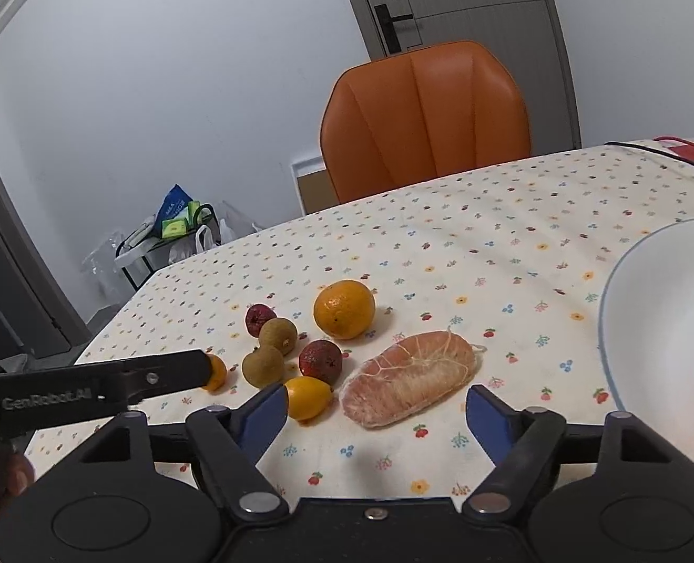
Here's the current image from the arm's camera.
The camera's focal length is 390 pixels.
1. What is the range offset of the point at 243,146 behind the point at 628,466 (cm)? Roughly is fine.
178 centimetres
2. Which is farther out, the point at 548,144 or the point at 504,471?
the point at 548,144
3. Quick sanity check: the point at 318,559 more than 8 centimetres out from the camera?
no
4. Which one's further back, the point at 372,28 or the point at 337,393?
the point at 372,28
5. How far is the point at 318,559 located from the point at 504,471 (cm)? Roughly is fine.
4 centimetres
